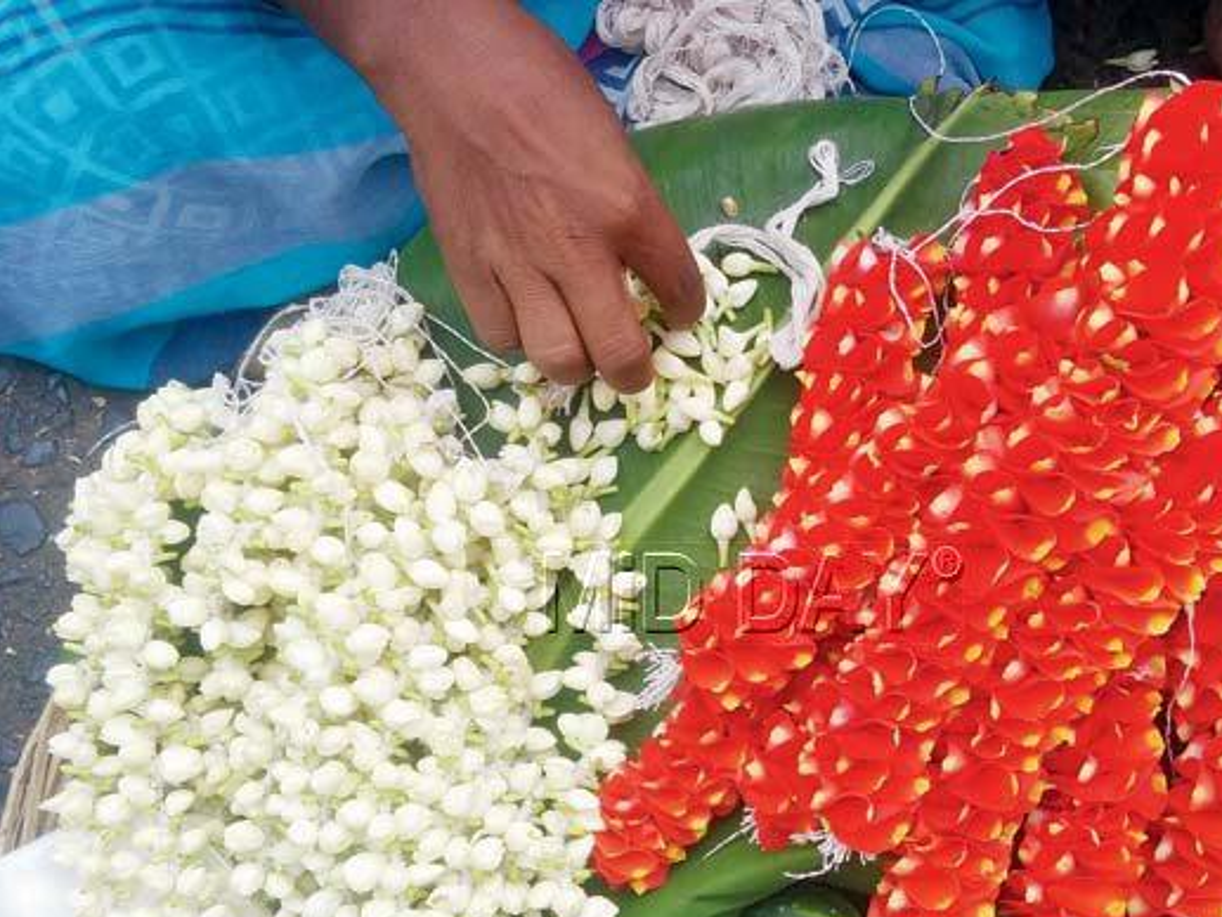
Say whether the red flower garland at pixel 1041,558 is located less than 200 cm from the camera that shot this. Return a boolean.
true
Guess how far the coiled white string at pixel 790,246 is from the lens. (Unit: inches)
41.9 in
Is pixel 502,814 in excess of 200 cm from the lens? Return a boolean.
false
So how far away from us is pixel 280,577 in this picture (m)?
0.993 m
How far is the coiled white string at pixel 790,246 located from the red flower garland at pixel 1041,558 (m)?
0.220 m
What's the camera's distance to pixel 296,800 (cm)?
100.1 cm
